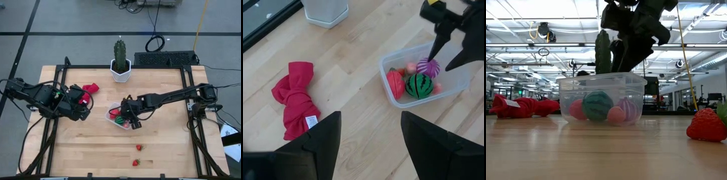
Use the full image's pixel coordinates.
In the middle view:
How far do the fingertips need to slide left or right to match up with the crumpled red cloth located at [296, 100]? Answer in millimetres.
145 mm to the left
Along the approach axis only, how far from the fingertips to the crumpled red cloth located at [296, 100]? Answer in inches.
Roughly 9.0 in
